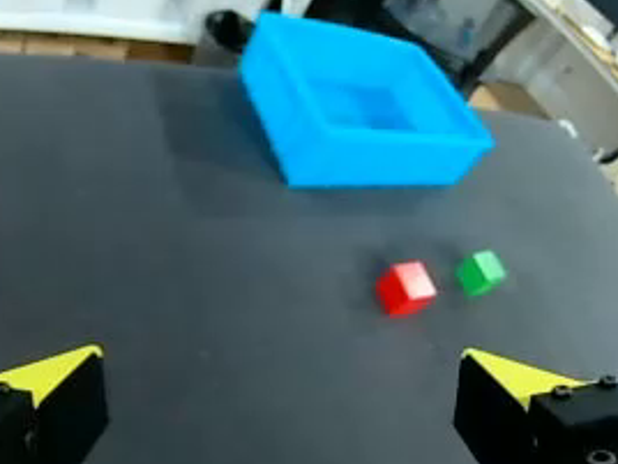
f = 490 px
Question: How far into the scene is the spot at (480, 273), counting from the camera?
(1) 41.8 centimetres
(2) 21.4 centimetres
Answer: 1

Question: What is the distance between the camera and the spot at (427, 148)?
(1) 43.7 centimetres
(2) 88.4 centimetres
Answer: 1

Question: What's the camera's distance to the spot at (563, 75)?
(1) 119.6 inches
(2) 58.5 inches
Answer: 1

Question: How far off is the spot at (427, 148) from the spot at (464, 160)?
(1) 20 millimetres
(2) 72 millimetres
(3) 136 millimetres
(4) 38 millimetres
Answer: 2

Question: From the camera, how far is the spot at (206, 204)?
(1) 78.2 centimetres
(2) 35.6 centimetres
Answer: 2

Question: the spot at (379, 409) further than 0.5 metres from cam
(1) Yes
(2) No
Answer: 2

